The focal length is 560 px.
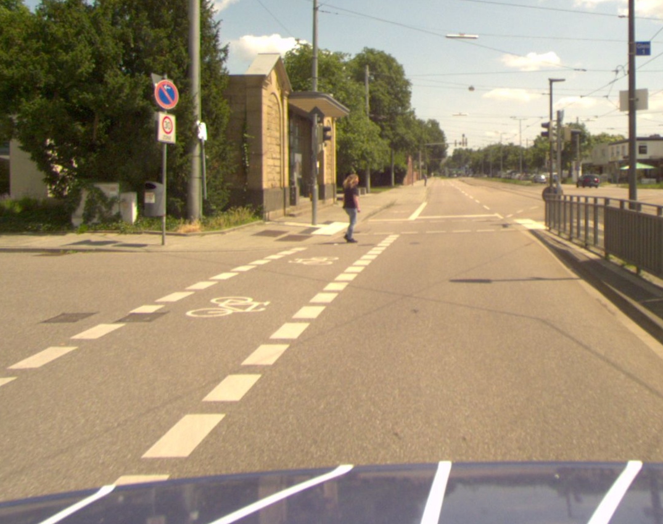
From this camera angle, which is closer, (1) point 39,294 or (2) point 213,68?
(1) point 39,294

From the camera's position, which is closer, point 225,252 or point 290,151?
point 225,252

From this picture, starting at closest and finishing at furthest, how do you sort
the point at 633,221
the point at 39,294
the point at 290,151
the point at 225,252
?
the point at 633,221 → the point at 39,294 → the point at 225,252 → the point at 290,151

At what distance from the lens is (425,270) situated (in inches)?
374

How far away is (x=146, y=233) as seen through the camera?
14299mm

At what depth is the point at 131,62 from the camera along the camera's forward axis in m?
15.2

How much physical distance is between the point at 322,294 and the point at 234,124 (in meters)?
11.0

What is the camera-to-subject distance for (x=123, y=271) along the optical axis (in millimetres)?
10307

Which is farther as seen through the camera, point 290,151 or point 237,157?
point 290,151

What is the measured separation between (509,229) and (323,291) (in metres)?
5.31

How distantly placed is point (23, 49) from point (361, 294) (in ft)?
36.4

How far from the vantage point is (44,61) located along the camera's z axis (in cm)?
1376

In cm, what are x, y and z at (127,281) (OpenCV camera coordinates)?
(-287, 22, 928)

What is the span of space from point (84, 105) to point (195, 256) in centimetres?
470

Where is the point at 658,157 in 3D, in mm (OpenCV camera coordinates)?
(44604, -13744, 68299)

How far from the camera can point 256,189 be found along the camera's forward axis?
58.0ft

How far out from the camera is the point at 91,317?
7140mm

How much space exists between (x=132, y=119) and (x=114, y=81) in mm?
1510

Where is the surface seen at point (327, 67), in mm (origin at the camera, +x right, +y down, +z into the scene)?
(-34, -11571, 32942)

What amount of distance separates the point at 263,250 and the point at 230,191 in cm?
573

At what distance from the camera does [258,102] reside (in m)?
17.2

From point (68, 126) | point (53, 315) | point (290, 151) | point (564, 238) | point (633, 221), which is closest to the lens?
point (633, 221)

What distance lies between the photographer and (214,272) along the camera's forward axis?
9.89 m
